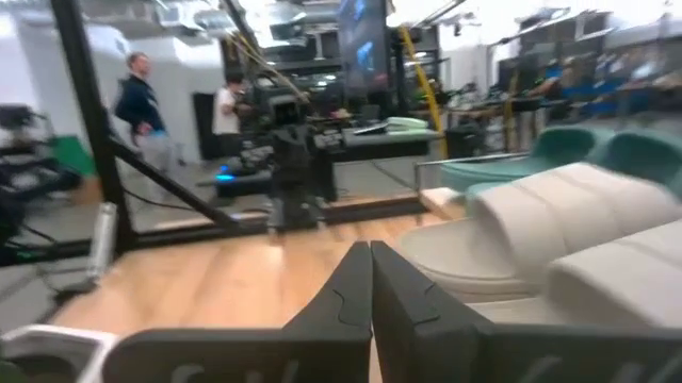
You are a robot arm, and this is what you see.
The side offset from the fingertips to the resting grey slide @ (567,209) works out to 10.4 centimetres to the right.
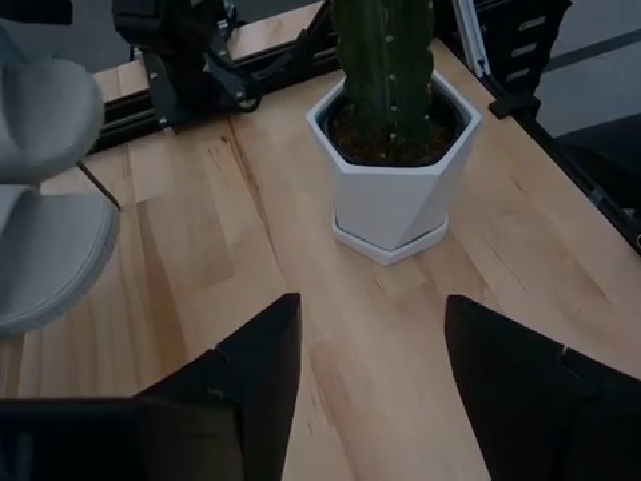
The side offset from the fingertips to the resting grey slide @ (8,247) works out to 22.5 centimetres to the left.
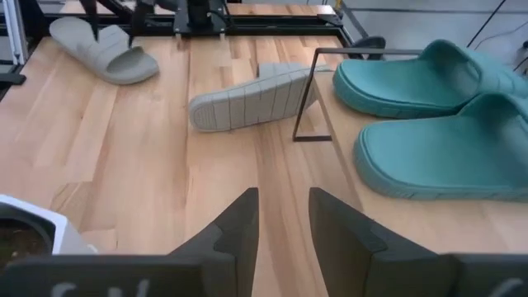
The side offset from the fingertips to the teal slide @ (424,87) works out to 18.8 centimetres to the right.
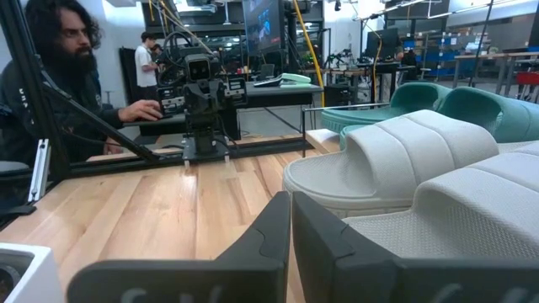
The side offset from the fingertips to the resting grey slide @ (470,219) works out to 6.2 centimetres to the right.
